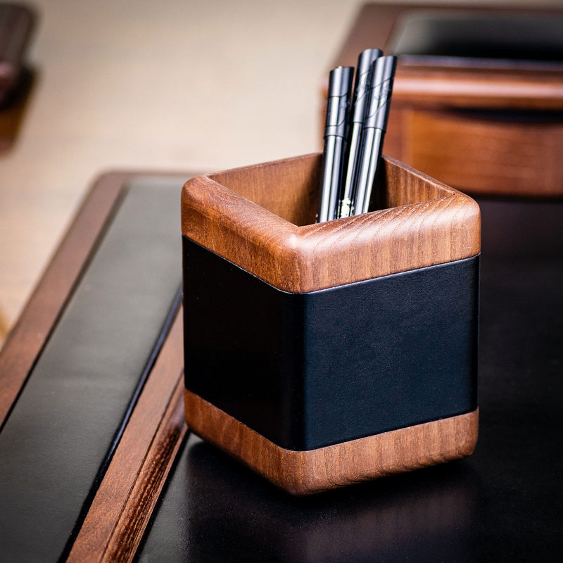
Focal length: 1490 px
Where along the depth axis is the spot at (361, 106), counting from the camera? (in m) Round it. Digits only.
0.58
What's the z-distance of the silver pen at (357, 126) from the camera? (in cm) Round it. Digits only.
58
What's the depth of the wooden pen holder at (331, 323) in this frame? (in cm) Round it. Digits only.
53
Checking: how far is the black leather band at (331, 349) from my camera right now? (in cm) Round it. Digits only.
53
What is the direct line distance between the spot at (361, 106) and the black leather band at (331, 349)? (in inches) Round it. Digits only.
4
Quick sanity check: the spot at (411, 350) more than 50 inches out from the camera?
No
